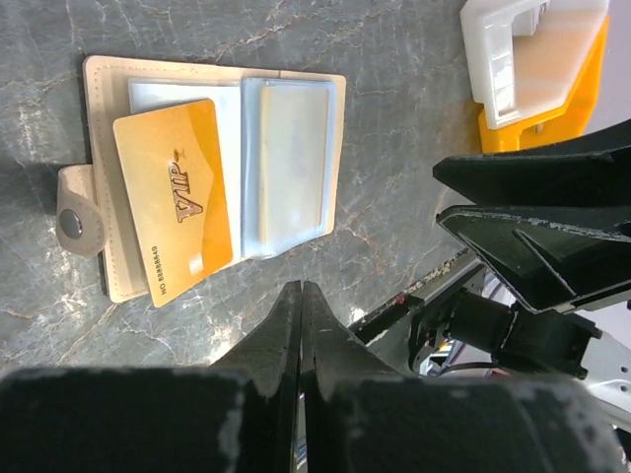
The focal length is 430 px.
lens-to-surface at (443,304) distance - 51.0 centimetres.
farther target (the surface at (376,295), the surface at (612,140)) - The surface at (376,295).
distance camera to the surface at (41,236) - 16.2 centimetres.
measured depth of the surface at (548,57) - 42.5 centimetres.
